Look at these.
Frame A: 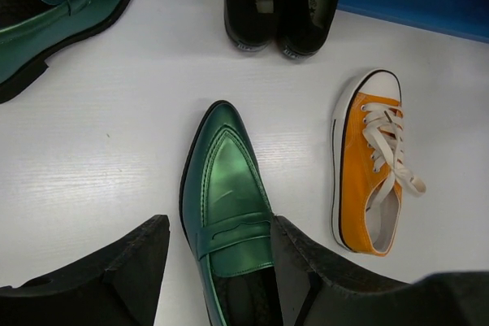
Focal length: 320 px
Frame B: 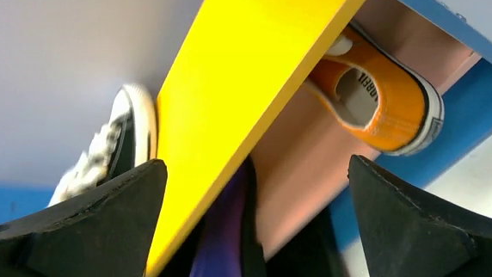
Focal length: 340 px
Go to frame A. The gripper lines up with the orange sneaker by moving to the right.
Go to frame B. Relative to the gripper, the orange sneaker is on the right.
